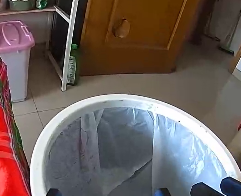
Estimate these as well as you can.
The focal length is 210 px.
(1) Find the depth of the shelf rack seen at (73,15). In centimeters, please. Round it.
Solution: approx. 88 cm
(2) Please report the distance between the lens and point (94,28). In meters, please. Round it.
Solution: approx. 1.11 m
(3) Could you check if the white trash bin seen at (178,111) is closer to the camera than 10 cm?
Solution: no
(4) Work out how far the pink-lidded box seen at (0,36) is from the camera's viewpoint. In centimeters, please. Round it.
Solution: approx. 80 cm
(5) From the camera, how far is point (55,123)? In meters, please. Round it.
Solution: approx. 0.21 m
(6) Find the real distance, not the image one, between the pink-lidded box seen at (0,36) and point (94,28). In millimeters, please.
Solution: approx. 499 mm
